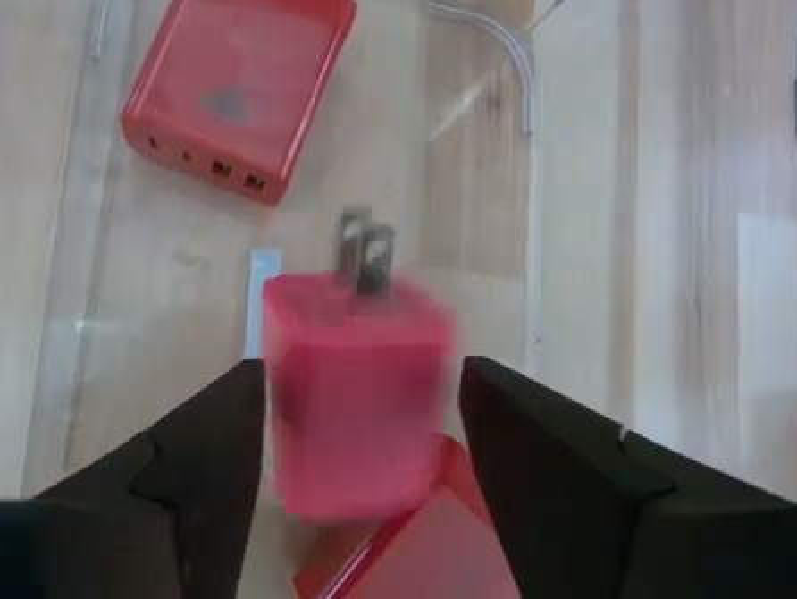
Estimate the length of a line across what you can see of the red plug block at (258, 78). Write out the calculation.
True size ≈ 4.3 cm
Edge pixels: (156, 38), (319, 102)
Size in the image = √((319 - 156)² + (102 - 38)²) = 175 px
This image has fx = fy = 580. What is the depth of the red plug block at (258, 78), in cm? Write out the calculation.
Depth = focal length × true size / size in the image = 580 × 4.3 / 175 = 14.3 cm
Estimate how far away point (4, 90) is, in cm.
16.4
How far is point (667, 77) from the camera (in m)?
0.217
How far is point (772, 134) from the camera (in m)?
0.225
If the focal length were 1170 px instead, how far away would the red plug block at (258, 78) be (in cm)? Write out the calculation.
Depth = focal length × true size / size in the image = 1170 × 4.3 / 175 = 28.7 cm
